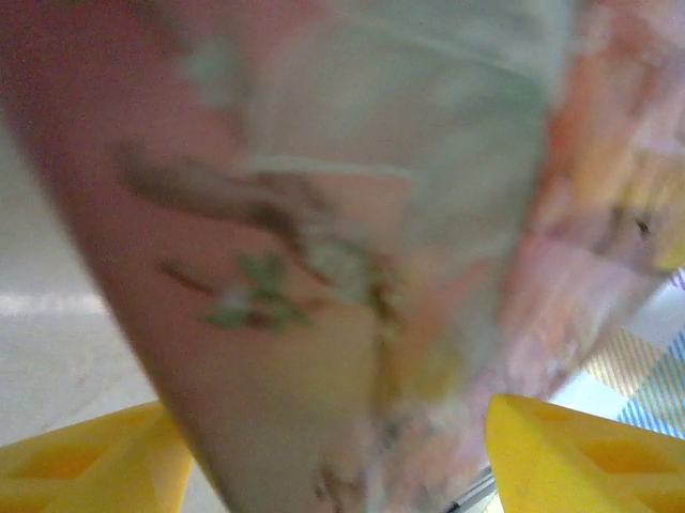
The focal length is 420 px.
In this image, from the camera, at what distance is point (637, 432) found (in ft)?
0.231

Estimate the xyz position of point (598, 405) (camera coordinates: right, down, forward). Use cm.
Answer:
(40.6, 22.9, 64.3)

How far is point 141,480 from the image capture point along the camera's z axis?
0.070m

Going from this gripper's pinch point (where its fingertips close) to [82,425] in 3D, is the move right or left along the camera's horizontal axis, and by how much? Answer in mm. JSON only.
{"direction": "left", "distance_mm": 46}

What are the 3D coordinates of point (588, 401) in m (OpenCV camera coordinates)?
(0.395, 0.225, 0.653)

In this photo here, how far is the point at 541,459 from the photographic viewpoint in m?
0.070

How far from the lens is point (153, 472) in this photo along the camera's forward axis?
74 millimetres

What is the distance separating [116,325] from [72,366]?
0.67 inches

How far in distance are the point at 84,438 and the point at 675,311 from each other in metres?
0.738

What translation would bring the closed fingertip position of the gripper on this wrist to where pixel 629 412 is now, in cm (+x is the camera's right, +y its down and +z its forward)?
(43.3, 19.3, 52.1)

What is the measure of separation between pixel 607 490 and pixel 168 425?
0.073 meters

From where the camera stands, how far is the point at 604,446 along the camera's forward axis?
71 millimetres

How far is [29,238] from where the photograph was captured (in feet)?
0.333

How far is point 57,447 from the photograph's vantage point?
0.070m

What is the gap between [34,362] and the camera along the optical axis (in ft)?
0.384

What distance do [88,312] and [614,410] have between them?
2.426ft

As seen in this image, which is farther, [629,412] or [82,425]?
[629,412]

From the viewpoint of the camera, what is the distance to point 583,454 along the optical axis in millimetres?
65

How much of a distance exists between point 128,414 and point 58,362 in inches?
2.27

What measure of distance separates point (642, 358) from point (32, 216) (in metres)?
0.747

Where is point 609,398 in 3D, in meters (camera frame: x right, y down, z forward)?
(0.416, 0.214, 0.634)
